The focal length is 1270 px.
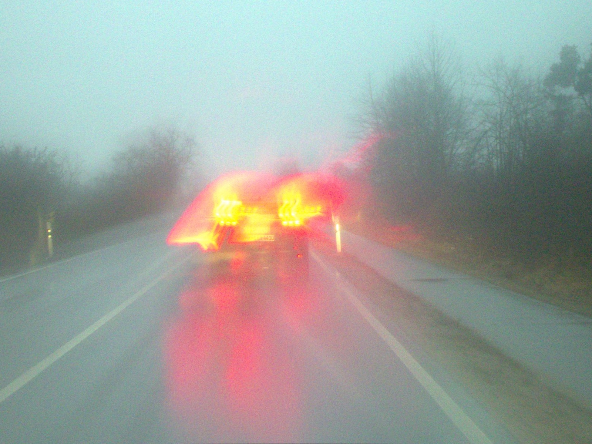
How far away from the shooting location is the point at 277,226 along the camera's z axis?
843 inches

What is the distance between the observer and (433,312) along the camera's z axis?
18989 mm

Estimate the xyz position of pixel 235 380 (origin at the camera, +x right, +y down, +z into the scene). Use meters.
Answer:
(-1.02, 2.64, 21.29)

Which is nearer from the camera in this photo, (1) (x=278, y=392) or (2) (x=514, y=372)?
(2) (x=514, y=372)

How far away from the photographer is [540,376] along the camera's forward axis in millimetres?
12328

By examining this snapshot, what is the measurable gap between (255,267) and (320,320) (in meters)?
1.42

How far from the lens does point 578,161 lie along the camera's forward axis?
172ft

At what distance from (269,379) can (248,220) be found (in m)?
2.69

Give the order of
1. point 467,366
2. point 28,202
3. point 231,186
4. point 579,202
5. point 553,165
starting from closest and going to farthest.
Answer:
point 467,366, point 231,186, point 28,202, point 579,202, point 553,165

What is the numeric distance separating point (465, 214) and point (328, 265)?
25.6 meters

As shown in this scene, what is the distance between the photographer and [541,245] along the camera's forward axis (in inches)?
1094

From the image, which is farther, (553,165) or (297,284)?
(553,165)

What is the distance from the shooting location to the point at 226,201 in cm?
2146

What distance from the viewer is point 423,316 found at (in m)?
18.1

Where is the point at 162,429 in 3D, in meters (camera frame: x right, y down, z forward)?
(-0.88, 1.36, 8.37)

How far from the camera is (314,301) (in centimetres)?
2148

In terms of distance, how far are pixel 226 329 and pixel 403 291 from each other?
3706 millimetres

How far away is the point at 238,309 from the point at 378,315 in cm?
499

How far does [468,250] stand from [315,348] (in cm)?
1862

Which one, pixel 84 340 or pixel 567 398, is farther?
pixel 84 340

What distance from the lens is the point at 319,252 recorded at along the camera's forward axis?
70.6 ft

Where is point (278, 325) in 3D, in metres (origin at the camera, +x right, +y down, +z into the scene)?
(-0.30, 1.73, 21.51)

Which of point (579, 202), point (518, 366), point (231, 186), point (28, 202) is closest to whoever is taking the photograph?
point (518, 366)
